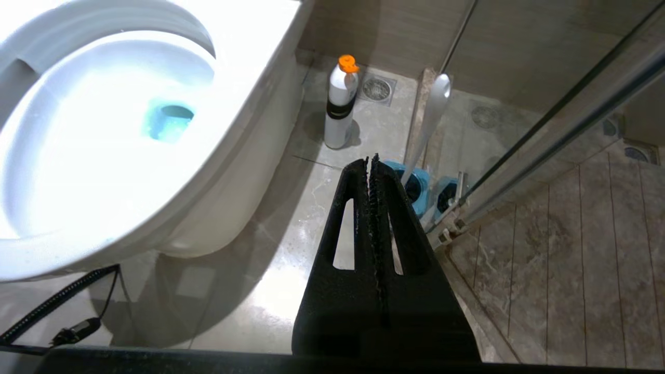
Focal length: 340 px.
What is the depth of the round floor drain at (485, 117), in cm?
93.5
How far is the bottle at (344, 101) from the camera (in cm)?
73.2
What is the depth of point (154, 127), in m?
0.621
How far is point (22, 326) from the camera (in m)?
0.655
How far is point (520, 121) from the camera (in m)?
0.931
